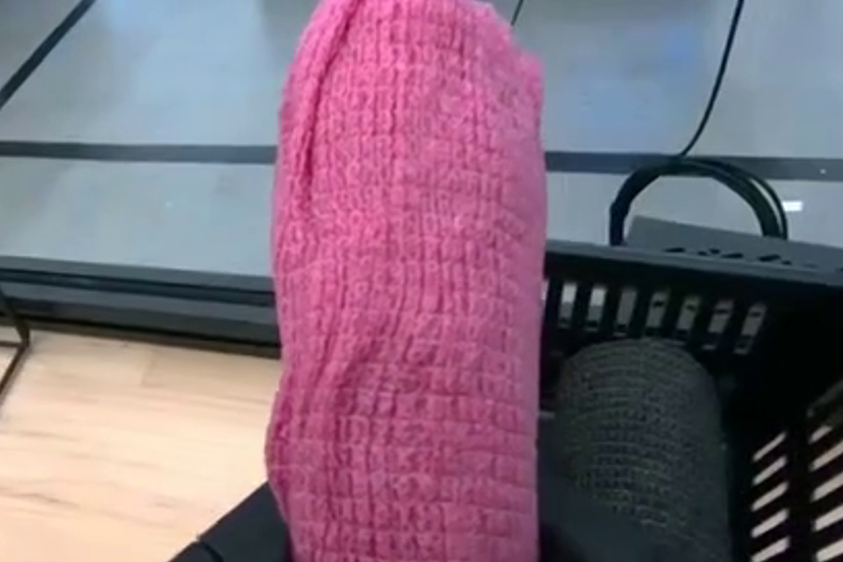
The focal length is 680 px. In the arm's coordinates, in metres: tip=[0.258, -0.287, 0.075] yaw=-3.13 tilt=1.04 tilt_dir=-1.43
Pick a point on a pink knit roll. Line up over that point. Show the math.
Pink knit roll: pixel (408, 263)
Where the gripper would land: (398, 488)
Error right in the picture ≈ 0.008 m
Error up in the picture ≈ 0.003 m
Picture right, in the arm's axes = (cos(yaw), sin(yaw)) = (cos(-3.13), sin(-3.13)) = (-1.000, -0.012)
Picture up, in the arm's axes = (-sin(yaw), cos(yaw)) = (0.012, -1.000)
Move = error right × picture right + error up × picture up = 0.008 × (-1.000, -0.012) + 0.003 × (0.012, -1.000) = (-0.008, -0.003) m
New position = tip + move = (0.258, -0.287) + (-0.008, -0.003) = (0.250, -0.290) m
Distance to move = √((-0.008)² + (-0.003)²) = 0.009 m
Lined up before the move (within 0.02 m)? 0.009 < 0.02, so yes
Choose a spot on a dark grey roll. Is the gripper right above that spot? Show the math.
Dark grey roll: pixel (637, 470)
Where the gripper would land: (398, 488)
Error right in the picture ≈ 0.045 m
Error up in the picture ≈ 0.017 m
Picture right, in the arm's axes = (cos(yaw), sin(yaw)) = (cos(-3.13), sin(-3.13)) = (-1.000, -0.012)
Picture up, in the arm's axes = (-sin(yaw), cos(yaw)) = (0.012, -1.000)
Move = error right × picture right + error up × picture up = 0.045 × (-1.000, -0.012) + 0.017 × (0.012, -1.000) = (-0.045, -0.018) m
New position = tip + move = (0.258, -0.287) + (-0.045, -0.018) = (0.213, -0.305) m
Distance to move = √((-0.045)² + (-0.018)²) = 0.048 m
Lined up (within 0.02 m)? 0.048 ≥ 0.02, so no
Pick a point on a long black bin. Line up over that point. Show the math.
Long black bin: pixel (827, 408)
Where the gripper would land: (398, 488)
Error right in the picture ≈ 0.088 m
Error up in the picture ≈ 0.030 m
Picture right, in the arm's axes = (cos(yaw), sin(yaw)) = (cos(-3.13), sin(-3.13)) = (-1.000, -0.012)
Picture up, in the arm's axes = (-sin(yaw), cos(yaw)) = (0.012, -1.000)
Move = error right × picture right + error up × picture up = 0.088 × (-1.000, -0.012) + 0.030 × (0.012, -1.000) = (-0.088, -0.031) m
New position = tip + move = (0.258, -0.287) + (-0.088, -0.031) = (0.170, -0.318) m
Distance to move = √((-0.088)² + (-0.031)²) = 0.093 m
Lined up before the move (within 0.02 m)? 0.093 ≥ 0.02, so no
